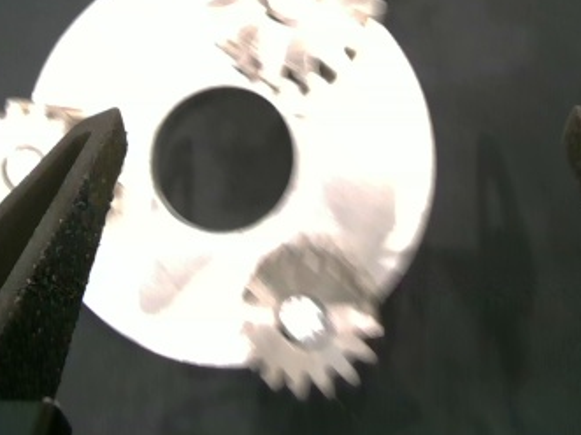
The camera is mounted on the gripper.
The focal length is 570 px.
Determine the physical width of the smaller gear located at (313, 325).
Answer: 0.036 m.
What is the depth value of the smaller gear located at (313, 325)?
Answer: 0.160 m.
